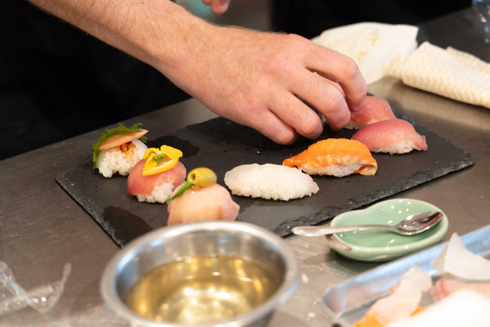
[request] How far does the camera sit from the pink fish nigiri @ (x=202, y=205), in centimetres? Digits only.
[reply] 50.5
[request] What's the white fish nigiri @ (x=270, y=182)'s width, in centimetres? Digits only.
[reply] 2.8
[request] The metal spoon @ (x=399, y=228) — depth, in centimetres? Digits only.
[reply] 50.2
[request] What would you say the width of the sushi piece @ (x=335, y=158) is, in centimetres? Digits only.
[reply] 3.2
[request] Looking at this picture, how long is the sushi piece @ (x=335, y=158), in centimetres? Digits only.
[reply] 7.8
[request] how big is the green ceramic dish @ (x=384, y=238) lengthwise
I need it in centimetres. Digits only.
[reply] 8.7
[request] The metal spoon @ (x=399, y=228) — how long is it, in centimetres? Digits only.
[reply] 10.6
